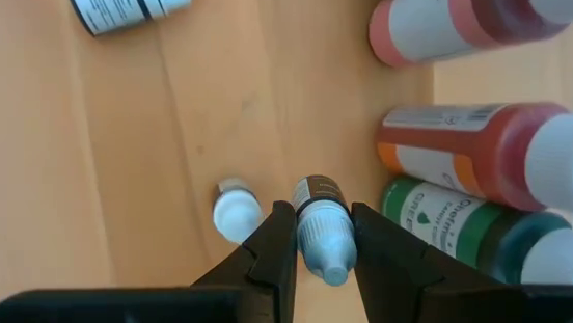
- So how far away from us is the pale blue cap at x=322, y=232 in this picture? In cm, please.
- Roughly 9.0 cm from the viewpoint.
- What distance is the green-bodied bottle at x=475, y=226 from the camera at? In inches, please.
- 4.5 in, roughly.
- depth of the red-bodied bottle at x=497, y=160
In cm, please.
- The camera is 10.0 cm from the red-bodied bottle at x=497, y=160.
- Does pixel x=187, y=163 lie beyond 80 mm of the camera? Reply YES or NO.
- YES
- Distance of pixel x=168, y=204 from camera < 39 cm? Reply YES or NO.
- YES
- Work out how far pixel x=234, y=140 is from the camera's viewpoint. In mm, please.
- About 159 mm from the camera.
